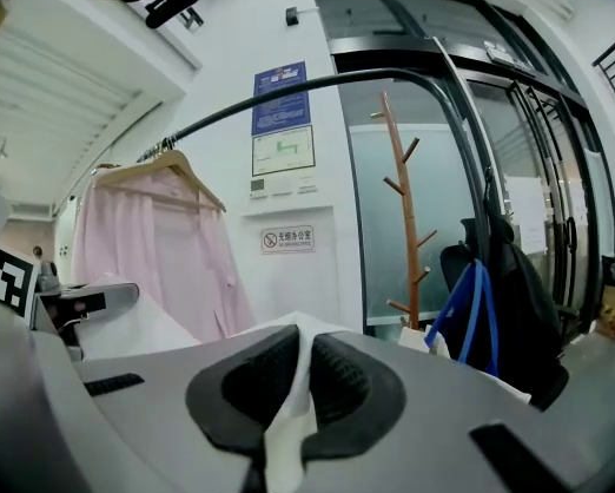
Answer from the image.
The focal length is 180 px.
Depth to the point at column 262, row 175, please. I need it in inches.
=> 29.8 in
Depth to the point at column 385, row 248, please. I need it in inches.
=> 40.5 in
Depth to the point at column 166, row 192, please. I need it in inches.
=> 15.7 in
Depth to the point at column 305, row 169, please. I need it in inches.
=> 28.2 in
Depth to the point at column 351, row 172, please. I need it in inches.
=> 27.0 in
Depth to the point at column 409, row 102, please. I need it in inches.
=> 39.2 in
